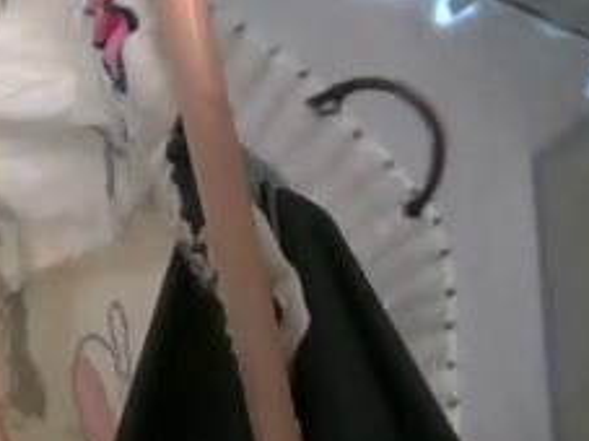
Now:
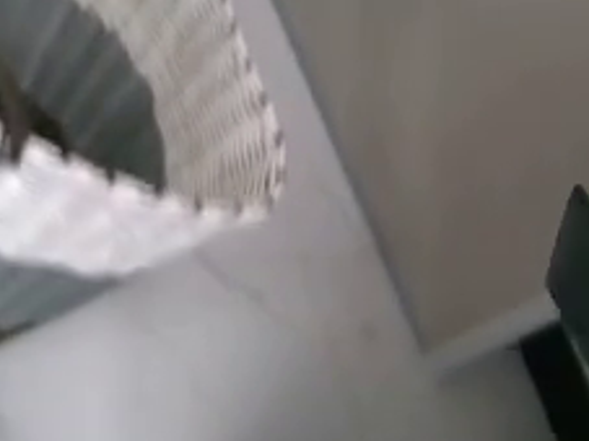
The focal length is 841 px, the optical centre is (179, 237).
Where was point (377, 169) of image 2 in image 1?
[585, 421]
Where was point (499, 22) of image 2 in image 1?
out of view
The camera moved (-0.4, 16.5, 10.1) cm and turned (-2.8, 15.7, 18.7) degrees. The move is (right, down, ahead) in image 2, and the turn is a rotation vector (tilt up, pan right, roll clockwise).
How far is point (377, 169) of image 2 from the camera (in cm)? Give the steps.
Same point in image 1: (585, 421)
Lens distortion: small
Corrected for the turn = (585, 421) rotated by (2.8, -15.7, -18.7) degrees = (357, 273)
Parallax in y = 273 - 169 = 104 px
Pixels from centre = 273 - 237 = 36 px
Depth = (focal length × move down - pixels from centre × move ahead) / parallax = (841 × 16.5 - 36 × 10.1) / 104 = (13876.5 - 363.6) / 104 = 13512.9 / 104 = 129.9 cm
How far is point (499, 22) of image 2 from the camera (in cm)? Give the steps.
Same point in image 1: out of view, so can't triangulate
Depth ≈ 113.0 cm
